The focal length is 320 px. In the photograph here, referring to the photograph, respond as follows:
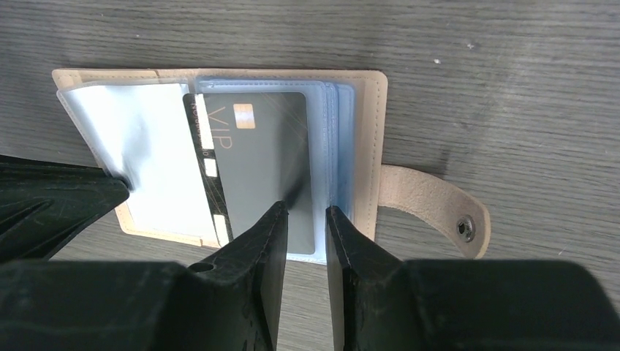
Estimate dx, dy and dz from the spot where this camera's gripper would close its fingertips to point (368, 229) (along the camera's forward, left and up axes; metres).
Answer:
(0.011, -0.032, -0.010)

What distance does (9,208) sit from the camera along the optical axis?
13.5cm

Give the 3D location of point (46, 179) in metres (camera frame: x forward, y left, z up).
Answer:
(0.145, 0.123, -0.001)

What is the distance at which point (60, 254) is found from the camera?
240 millimetres

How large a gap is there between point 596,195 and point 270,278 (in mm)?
136

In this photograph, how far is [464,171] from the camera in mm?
136

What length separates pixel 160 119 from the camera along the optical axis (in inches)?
6.04

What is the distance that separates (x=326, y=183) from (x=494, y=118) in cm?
7.4

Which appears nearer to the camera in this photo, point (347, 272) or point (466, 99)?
point (347, 272)

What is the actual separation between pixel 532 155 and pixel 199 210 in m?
0.163

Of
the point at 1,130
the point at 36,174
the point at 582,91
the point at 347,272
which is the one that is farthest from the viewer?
the point at 1,130

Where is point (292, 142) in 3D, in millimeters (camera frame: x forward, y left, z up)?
(140, 8, 15)

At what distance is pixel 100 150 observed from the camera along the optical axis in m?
0.170

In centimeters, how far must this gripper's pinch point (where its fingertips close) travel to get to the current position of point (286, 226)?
1.1

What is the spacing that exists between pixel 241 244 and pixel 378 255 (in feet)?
0.131

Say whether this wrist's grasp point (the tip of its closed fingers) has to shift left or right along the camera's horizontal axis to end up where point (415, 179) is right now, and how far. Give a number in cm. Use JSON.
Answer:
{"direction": "right", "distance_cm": 4.9}

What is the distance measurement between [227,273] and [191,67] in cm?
10.9

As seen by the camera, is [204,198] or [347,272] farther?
[204,198]

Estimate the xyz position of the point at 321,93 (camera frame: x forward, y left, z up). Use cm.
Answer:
(12.8, -0.4, 3.4)

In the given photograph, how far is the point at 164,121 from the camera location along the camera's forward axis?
0.154 m

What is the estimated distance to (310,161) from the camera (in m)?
0.143

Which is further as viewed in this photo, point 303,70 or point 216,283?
point 303,70

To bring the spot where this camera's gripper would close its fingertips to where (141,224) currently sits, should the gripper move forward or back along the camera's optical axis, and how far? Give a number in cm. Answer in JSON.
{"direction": "forward", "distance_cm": 4.8}

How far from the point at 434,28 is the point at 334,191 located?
78 mm

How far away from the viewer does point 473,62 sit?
0.116 m

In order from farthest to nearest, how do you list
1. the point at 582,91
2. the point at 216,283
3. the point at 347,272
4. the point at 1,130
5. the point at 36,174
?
1. the point at 1,130
2. the point at 36,174
3. the point at 582,91
4. the point at 347,272
5. the point at 216,283

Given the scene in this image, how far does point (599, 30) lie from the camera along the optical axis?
0.104 meters
